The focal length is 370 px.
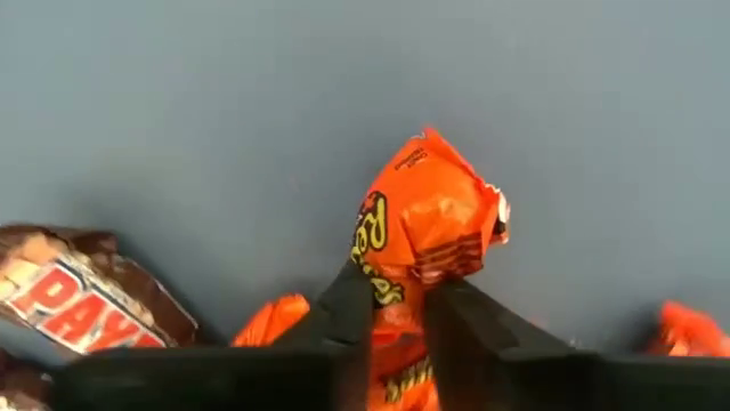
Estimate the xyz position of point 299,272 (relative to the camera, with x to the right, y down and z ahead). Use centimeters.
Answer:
(-2.1, 2.0, 11.4)

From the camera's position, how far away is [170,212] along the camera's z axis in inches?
4.18

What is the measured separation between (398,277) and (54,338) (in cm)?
8.9

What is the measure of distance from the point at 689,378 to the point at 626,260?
3.74 inches

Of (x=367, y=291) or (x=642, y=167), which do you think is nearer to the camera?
(x=367, y=291)

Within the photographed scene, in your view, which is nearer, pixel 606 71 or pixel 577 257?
pixel 606 71

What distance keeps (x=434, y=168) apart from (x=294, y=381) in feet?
0.181

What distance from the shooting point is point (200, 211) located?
106 millimetres

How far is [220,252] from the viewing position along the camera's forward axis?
0.365 feet

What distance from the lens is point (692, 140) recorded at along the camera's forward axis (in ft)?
0.333

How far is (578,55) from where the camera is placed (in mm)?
92

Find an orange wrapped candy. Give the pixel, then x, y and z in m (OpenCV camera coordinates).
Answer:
[428,230], at (0.013, 0.005, 0.078)

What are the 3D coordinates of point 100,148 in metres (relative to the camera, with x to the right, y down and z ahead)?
(-0.072, -0.016, 0.099)

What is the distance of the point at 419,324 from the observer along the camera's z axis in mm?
90

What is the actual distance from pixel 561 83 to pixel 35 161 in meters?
0.142

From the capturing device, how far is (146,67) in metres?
0.091

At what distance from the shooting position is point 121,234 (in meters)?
0.108
